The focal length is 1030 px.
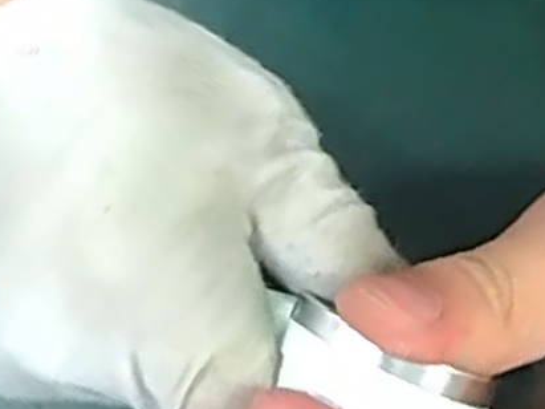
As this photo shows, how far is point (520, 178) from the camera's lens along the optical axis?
299 millimetres

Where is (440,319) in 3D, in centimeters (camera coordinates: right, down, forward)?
(2.8, 1.9, 17.2)

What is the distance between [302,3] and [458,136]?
5.9 centimetres

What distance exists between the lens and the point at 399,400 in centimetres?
19.2

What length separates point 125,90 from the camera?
191mm

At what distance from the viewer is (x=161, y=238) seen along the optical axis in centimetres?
17.8

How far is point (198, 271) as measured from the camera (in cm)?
18.1

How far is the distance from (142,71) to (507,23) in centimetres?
14.3

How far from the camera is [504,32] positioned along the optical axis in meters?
0.298

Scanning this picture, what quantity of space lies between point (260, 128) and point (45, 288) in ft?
0.173

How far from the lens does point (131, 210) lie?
177mm

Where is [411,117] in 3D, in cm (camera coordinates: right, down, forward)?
(4.0, -2.5, 29.4)

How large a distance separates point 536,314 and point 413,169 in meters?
0.113

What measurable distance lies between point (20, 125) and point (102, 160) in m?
0.021

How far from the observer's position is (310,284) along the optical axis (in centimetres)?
19.8

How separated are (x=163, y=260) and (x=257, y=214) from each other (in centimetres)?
2.9

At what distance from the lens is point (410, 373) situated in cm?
18.3

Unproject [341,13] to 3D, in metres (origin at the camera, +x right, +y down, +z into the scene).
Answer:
(0.020, -0.056, 0.297)
